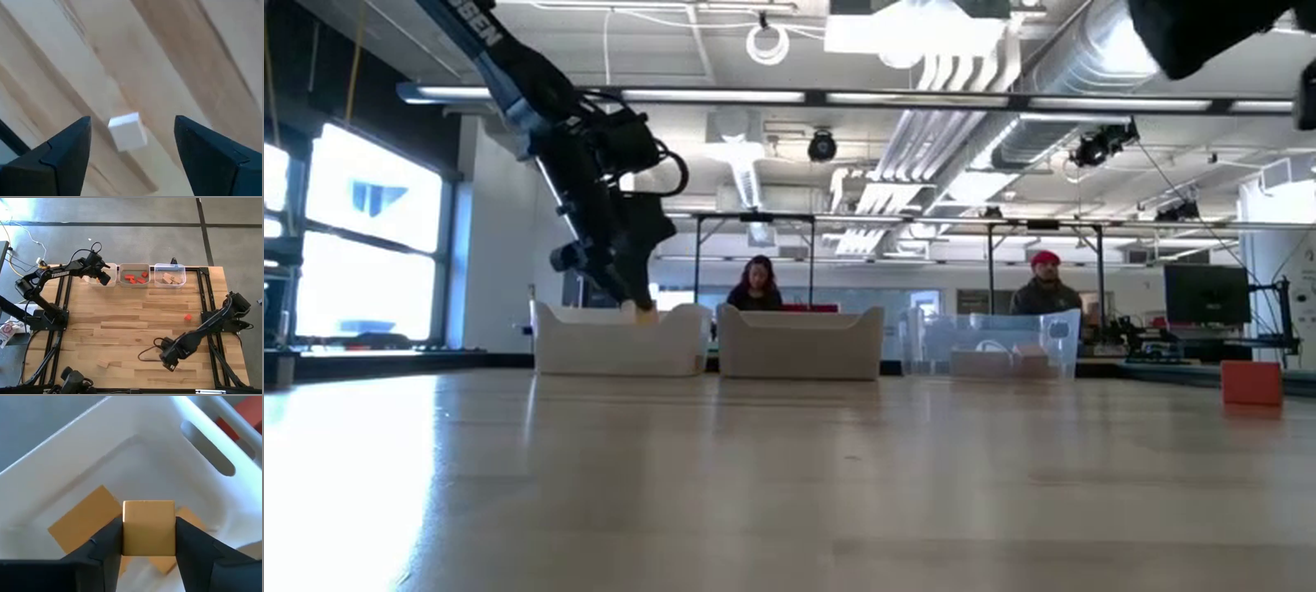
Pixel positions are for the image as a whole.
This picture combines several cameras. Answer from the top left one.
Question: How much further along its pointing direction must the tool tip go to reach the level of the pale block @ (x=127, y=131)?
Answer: 8.5 cm

